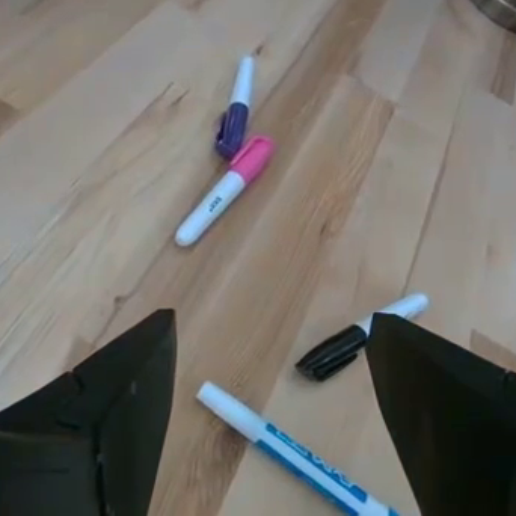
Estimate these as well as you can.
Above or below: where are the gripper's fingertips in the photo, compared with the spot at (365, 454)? above
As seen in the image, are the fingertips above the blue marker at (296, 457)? yes
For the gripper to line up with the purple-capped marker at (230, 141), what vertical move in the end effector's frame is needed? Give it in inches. up 0.7 inches
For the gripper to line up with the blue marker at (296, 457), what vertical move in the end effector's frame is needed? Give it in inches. down 3.5 inches
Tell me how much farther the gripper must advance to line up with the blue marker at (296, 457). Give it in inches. 2.3 inches
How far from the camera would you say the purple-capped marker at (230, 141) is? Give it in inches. 10.8 inches
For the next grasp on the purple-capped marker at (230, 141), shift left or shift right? left
